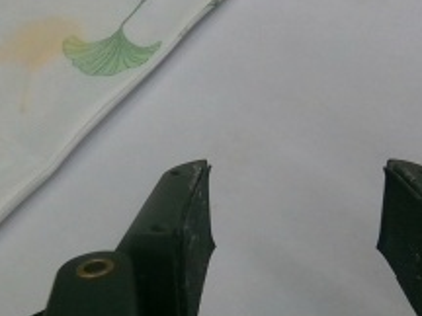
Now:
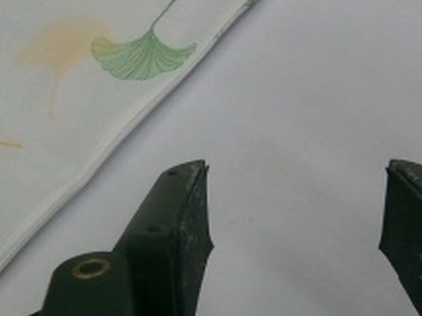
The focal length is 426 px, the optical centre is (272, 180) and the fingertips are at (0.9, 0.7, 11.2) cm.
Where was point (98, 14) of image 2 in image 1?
[70, 14]
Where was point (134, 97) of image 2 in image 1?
[101, 91]
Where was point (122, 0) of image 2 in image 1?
[92, 1]
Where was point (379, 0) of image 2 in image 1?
[341, 2]
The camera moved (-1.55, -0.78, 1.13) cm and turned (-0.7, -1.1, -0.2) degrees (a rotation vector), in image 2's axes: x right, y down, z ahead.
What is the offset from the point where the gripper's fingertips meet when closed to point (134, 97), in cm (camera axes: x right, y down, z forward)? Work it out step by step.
In image 1: (101, 91)
Lens distortion: small
Corrected for the turn = (101, 91) rotated by (0.7, 1.1, 0.2) degrees = (110, 86)
Parallax in x = 110 - 134 = -24 px
Pixels from centre = 110 - 272 = -162 px
Depth = (focal length * move right - pixels from centre * move ahead) / parallax = (426 * (-1.55) - (-162) * 1.13) / (-24) = (-660.3 - (-183.06)) / (-24) = -477.24 / (-24) = 19.9 cm
Right of the camera = (x - centre x) * depth / focal length = (134 - 272) * 19.9 / 426 = -6.4 cm
Down from the camera = (y - centre y) * depth / focal length = (97 - 180) * 19.9 / 426 = -3.9 cm
Offset = (right, down, depth) - fingertips = (-6.4, -3.9, 19.9) - (0.9, 0.7, 11.2) = (-7.3, -4.6, 8.7) cm
Is that point where the fingertips would close? no
